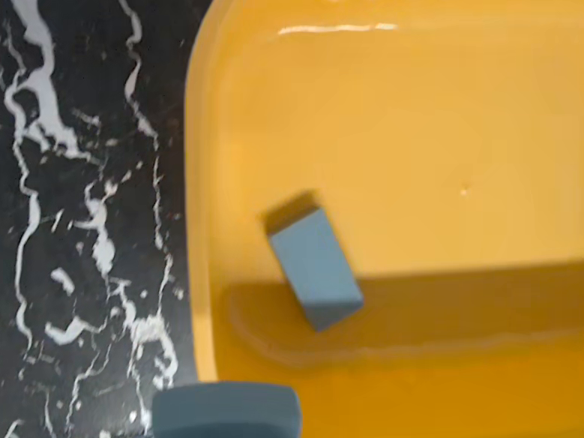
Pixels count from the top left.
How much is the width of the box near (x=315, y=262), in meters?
It's about 0.025m across.
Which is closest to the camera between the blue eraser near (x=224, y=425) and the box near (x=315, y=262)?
the blue eraser
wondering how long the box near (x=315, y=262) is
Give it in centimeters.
Probably 4.4cm.
